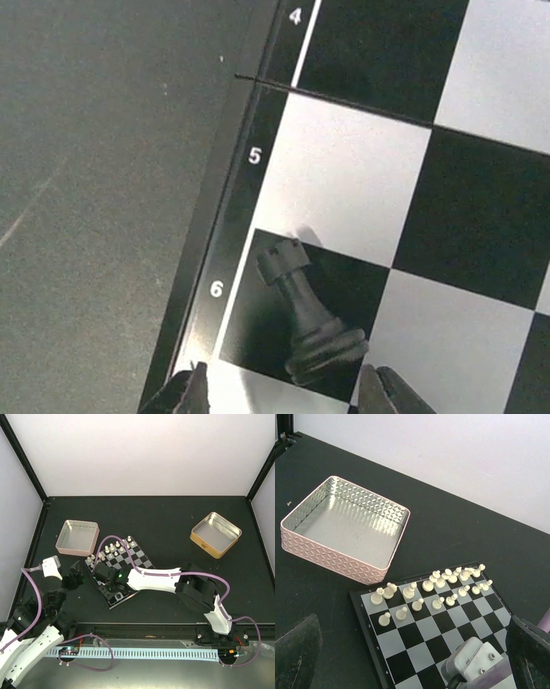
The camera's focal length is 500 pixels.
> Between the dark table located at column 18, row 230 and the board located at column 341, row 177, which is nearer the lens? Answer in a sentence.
That's the board.
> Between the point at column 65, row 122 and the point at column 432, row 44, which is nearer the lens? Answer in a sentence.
That's the point at column 432, row 44.
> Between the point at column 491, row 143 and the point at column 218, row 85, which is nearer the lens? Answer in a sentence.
That's the point at column 491, row 143.
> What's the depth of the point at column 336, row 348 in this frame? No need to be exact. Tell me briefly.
Close to 10 centimetres.
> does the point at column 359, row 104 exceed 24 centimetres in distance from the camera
Nope
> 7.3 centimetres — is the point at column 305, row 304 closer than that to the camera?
Nope
